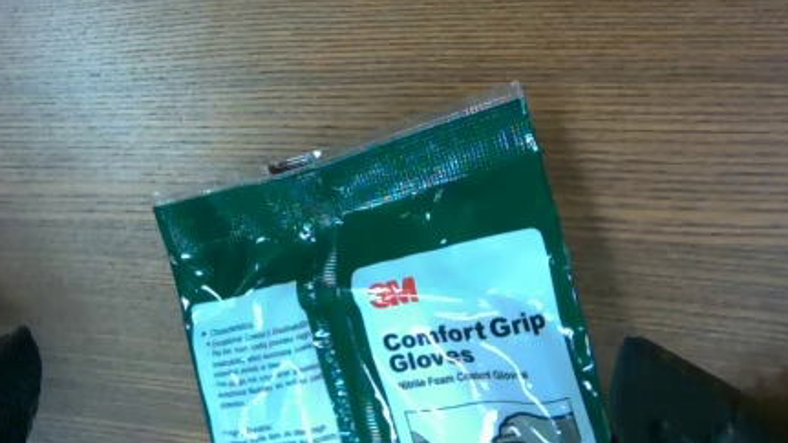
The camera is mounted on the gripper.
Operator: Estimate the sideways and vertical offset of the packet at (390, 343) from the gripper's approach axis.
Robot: Right: 2.0cm, down: 6.1cm.
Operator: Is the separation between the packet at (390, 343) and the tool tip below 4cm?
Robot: No.
